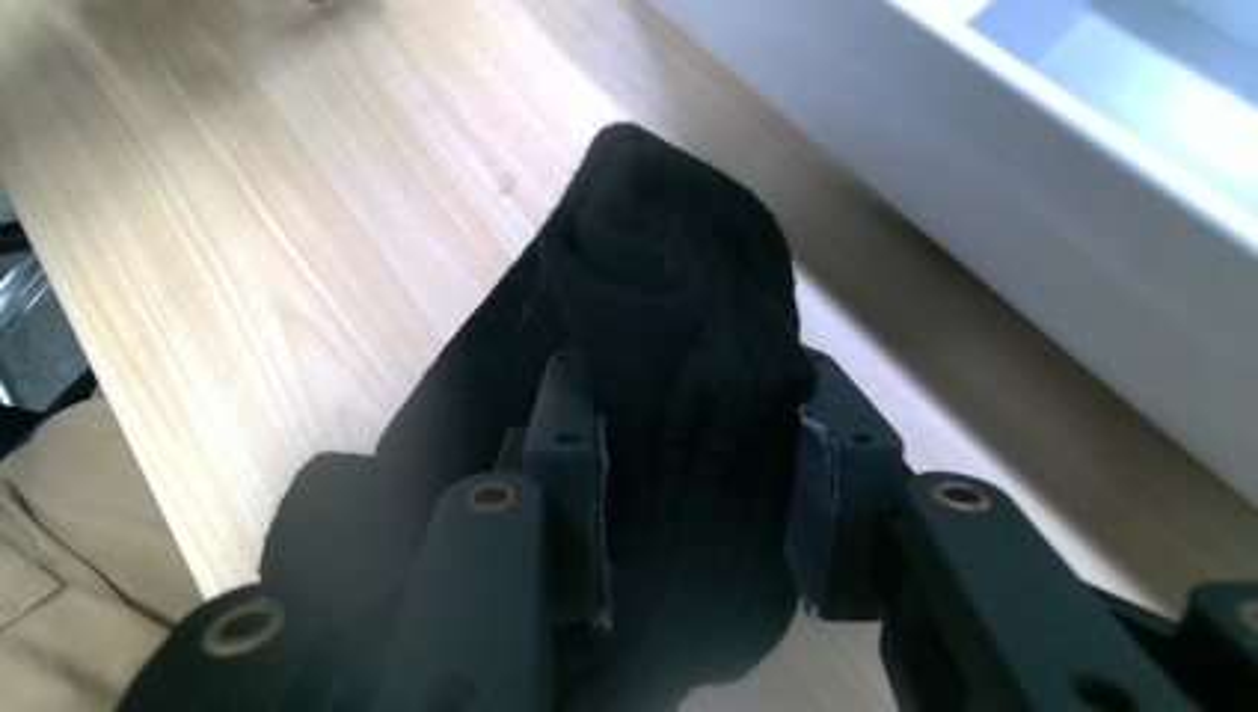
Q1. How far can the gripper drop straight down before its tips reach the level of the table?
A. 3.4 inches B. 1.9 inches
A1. B. 1.9 inches

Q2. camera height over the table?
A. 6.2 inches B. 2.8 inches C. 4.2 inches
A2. A. 6.2 inches

